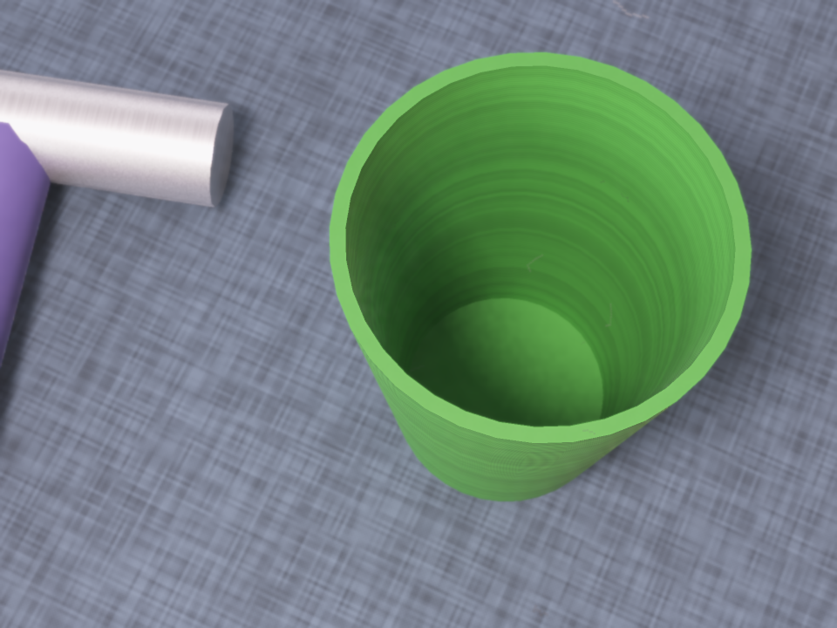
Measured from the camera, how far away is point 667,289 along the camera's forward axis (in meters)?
0.313

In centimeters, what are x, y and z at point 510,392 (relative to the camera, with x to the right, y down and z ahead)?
(2.3, 2.0, 36.6)

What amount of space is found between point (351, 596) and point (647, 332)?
0.317 feet

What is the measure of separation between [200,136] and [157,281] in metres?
0.041

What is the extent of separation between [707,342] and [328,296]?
0.135 m

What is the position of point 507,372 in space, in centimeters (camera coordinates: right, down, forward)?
(2.3, 1.5, 36.8)

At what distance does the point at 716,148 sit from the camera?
279 mm

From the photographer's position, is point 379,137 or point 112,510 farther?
point 112,510

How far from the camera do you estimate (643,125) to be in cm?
28.9

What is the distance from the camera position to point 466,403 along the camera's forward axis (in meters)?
0.365

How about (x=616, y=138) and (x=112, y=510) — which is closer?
(x=616, y=138)

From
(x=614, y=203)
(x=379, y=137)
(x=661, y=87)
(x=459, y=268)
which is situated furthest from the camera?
(x=661, y=87)

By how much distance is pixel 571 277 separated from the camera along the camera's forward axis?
0.354m

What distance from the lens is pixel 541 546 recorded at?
0.357 m

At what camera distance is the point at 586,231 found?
13.14 inches

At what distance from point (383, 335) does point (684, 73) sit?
0.441ft

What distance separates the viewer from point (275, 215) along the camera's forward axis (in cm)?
38.6

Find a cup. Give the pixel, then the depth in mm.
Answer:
(535, 265), 357 mm
